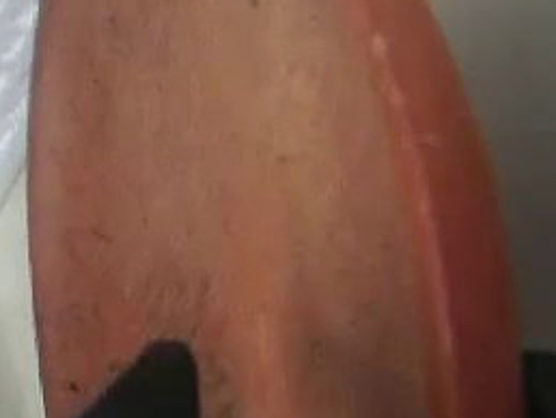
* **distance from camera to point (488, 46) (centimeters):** 14.7
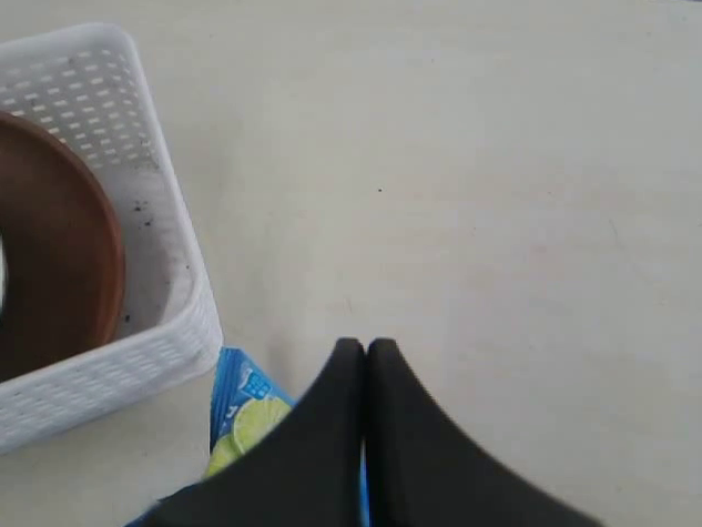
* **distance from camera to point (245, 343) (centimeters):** 27.0
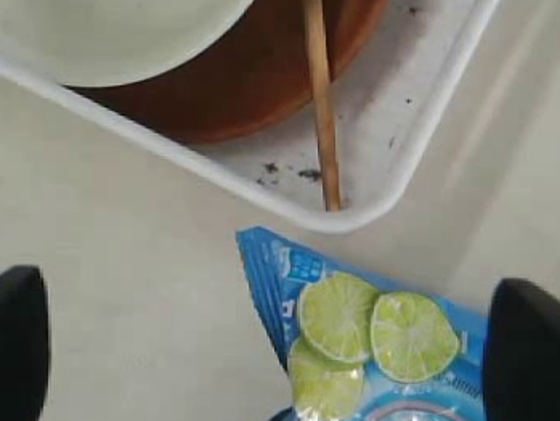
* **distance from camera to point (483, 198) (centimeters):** 27.3
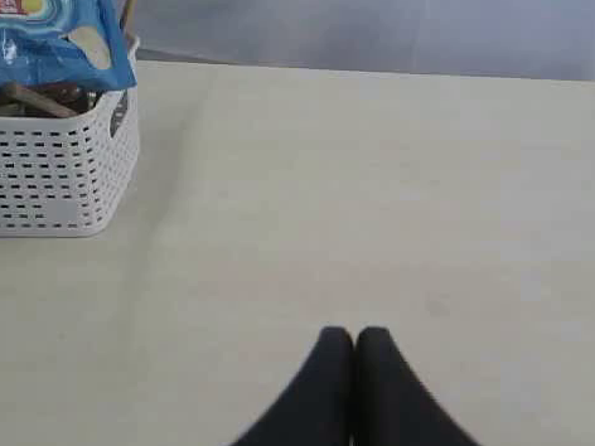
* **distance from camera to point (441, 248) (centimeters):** 42.0
